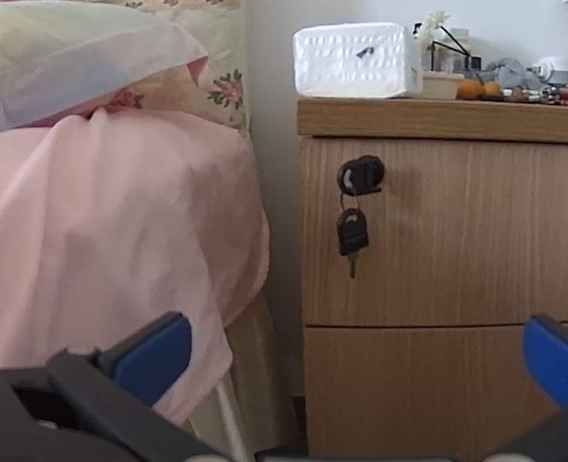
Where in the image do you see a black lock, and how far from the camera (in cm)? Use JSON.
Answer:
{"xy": [360, 175], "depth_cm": 32.7}

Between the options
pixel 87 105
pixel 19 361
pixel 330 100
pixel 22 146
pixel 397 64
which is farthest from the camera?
pixel 87 105

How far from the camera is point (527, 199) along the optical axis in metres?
0.33

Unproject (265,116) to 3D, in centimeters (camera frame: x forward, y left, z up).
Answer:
(76.8, 3.1, 17.2)

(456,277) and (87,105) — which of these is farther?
(87,105)

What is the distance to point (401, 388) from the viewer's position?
0.39 metres

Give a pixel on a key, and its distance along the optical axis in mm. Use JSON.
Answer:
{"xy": [351, 234], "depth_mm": 335}

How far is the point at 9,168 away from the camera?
0.23 meters

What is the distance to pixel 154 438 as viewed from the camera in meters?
0.07

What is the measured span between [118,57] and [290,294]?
1.661 feet

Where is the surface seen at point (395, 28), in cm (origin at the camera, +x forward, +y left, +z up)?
(34.9, -7.9, 14.8)

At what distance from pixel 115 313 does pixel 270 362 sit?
1.214ft

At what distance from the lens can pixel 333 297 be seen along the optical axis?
372mm

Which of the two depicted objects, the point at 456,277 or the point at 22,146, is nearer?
the point at 22,146

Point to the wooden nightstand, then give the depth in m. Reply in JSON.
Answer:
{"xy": [527, 223], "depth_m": 0.338}

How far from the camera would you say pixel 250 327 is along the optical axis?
537 mm

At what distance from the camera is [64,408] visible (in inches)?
3.35

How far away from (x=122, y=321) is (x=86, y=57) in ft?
0.79

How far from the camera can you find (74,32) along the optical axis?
1.230 ft

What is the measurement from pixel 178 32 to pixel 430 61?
0.38 meters
